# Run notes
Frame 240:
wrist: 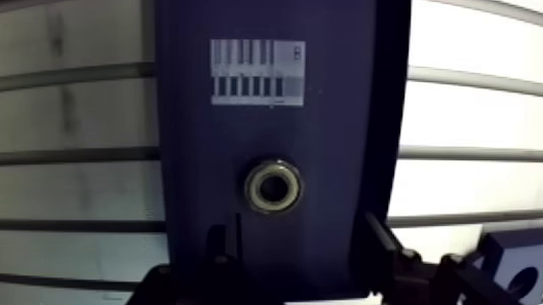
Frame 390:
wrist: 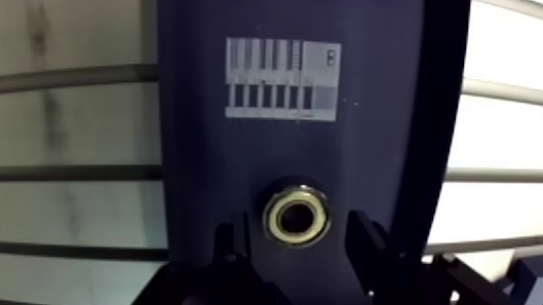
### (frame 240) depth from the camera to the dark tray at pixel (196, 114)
21.3 centimetres

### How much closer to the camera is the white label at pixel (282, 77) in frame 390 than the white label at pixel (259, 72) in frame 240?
3.8 centimetres

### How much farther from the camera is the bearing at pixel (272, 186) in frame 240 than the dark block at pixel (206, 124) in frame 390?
5.0 centimetres

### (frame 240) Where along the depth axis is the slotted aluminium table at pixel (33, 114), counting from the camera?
21.9 centimetres

